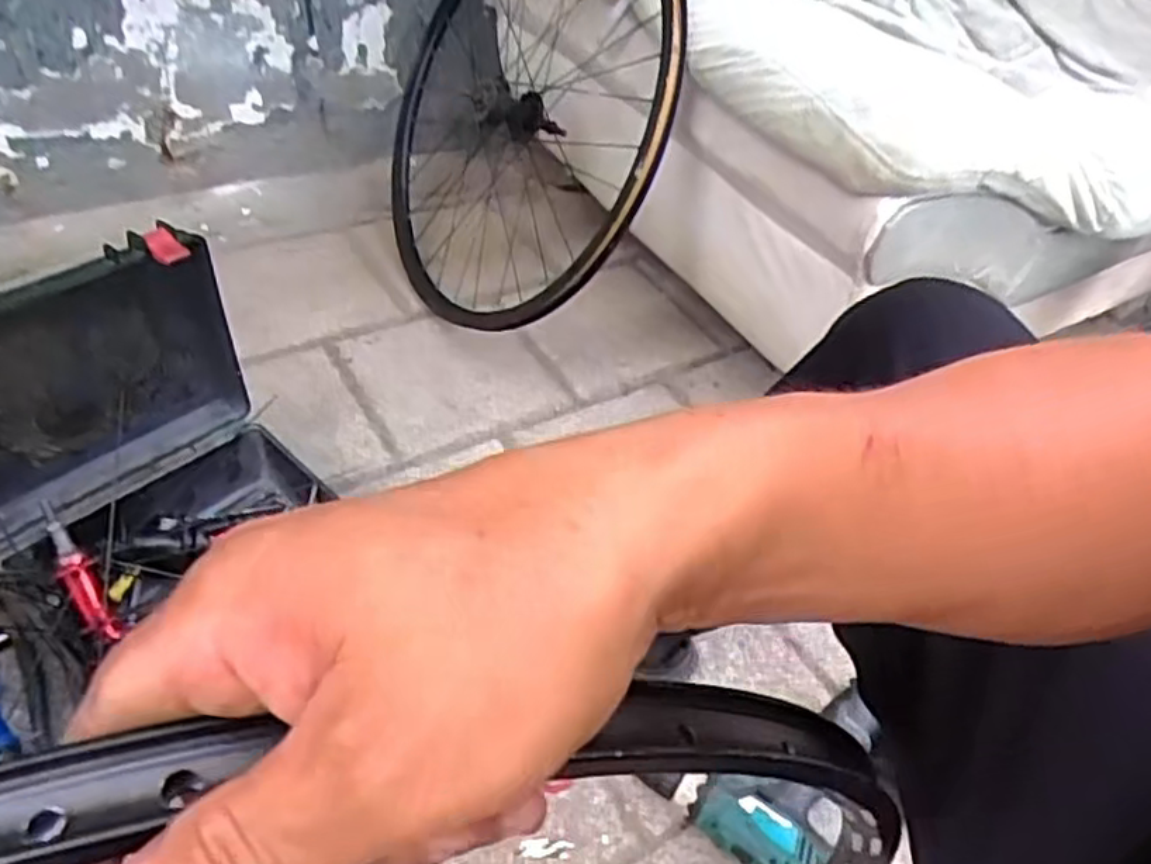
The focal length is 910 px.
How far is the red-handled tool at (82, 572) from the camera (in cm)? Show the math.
Opposite edges: (41, 505), (118, 640)
Physical span parallel to the image plane ≈ 13.7 cm
Apparent span = √((118 - 41)² + (640 - 505)²) = 155 px
Distance from the camera = focal length × physical span / apparent span = 910 × 13.7 / 155 = 80.4 cm
